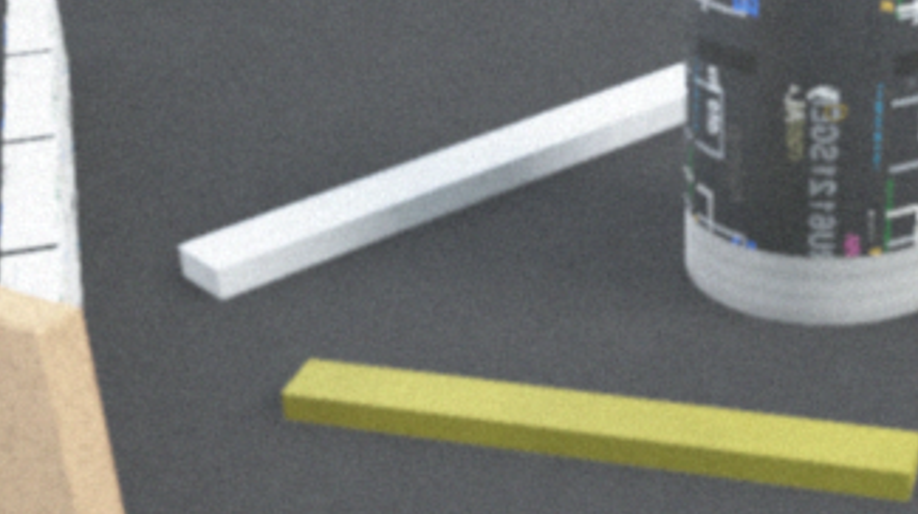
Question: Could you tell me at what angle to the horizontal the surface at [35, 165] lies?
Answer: 0 deg

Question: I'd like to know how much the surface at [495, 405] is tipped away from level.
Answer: 1 deg

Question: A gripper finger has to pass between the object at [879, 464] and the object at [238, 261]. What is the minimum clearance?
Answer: 4.7 centimeters

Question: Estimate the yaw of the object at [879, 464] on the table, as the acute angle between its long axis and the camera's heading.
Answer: 67 deg

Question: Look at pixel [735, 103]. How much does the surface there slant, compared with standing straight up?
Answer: 0 deg

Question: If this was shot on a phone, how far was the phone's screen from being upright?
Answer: 26 deg

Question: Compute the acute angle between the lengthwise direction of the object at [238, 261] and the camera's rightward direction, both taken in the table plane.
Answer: 37 deg

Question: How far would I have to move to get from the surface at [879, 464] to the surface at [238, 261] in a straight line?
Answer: 15.5 centimeters

